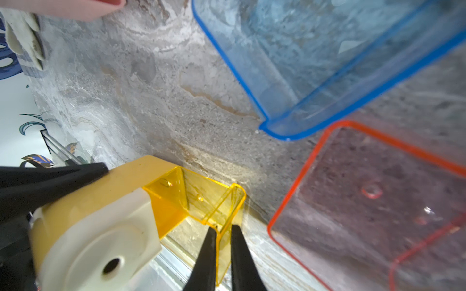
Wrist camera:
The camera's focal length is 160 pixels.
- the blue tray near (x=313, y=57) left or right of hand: right
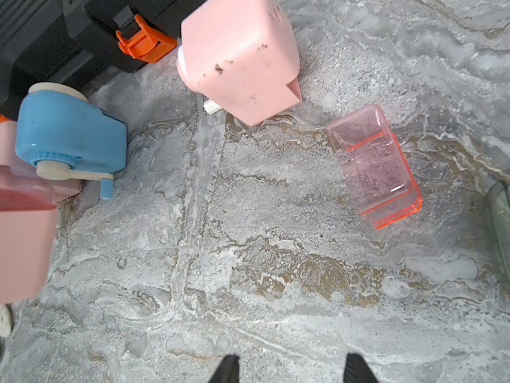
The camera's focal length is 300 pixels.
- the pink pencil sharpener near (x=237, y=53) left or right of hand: left
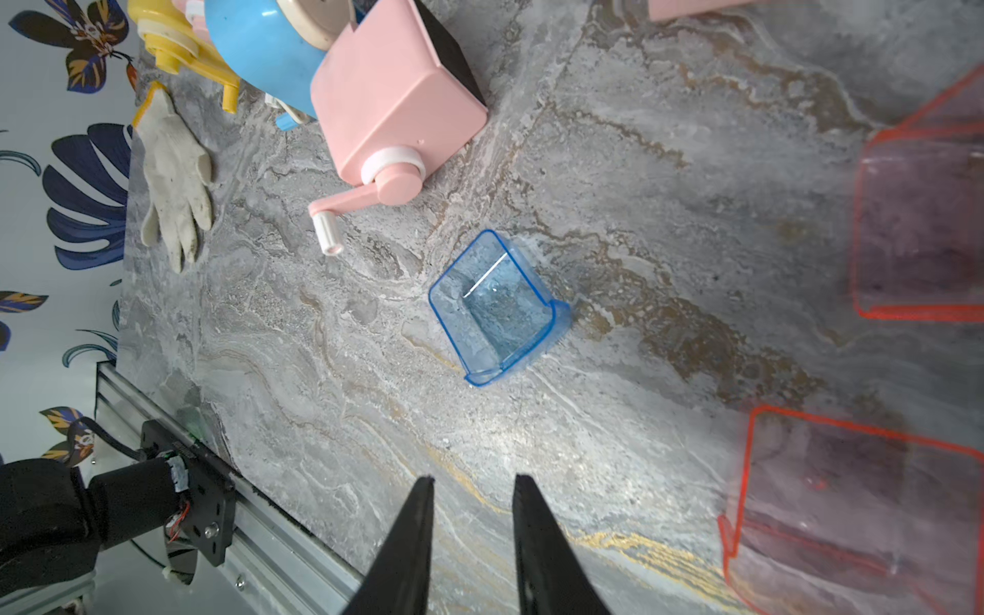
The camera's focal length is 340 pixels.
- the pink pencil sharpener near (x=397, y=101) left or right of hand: left
